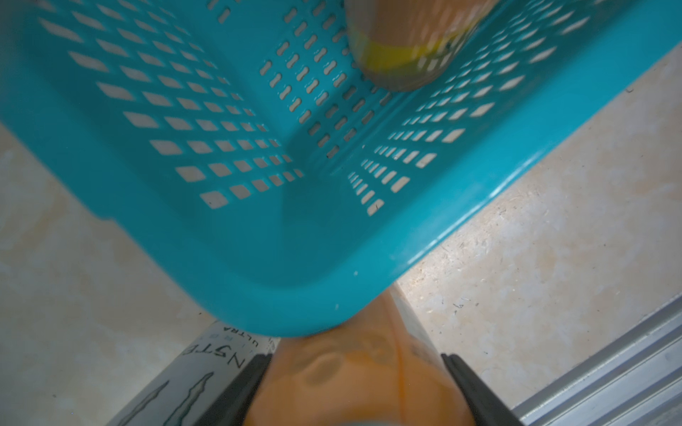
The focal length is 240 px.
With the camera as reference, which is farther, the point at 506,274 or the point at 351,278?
the point at 506,274

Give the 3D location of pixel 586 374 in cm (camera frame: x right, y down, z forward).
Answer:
(18.3, 10.9, 18.3)

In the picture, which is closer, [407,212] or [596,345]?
[407,212]

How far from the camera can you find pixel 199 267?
0.209ft

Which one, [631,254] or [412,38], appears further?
[631,254]

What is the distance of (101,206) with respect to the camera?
0.062 m

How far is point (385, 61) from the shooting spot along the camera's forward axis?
111 mm

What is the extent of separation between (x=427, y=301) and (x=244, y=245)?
0.143 meters

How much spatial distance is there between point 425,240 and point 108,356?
0.263m

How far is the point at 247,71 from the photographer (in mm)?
146

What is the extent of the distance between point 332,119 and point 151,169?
106mm

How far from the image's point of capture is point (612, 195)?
15.8 centimetres

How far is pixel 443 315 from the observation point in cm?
17.7

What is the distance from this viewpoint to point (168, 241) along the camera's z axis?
0.063 m

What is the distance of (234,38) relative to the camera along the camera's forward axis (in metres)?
0.143

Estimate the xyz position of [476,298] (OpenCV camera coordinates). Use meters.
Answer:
(0.093, 0.050, 0.174)

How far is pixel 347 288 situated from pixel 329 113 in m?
0.117
